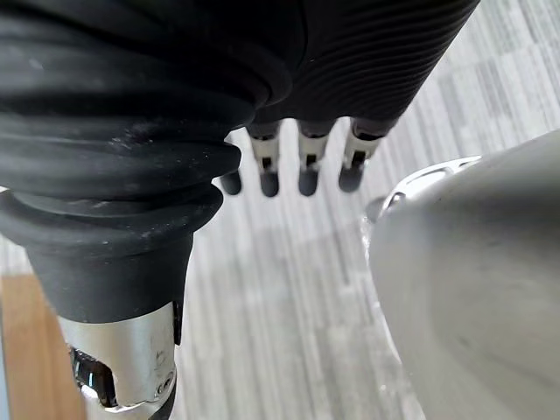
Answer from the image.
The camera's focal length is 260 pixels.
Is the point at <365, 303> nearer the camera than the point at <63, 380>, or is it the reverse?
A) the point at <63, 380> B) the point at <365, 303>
B
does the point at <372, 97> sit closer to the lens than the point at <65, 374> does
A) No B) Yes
B
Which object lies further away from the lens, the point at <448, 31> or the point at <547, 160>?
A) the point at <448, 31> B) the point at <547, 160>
B
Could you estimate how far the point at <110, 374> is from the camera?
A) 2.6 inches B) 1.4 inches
A
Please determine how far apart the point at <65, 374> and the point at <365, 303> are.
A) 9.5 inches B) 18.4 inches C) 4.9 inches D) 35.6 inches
D
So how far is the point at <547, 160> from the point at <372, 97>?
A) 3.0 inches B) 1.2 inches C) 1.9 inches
A
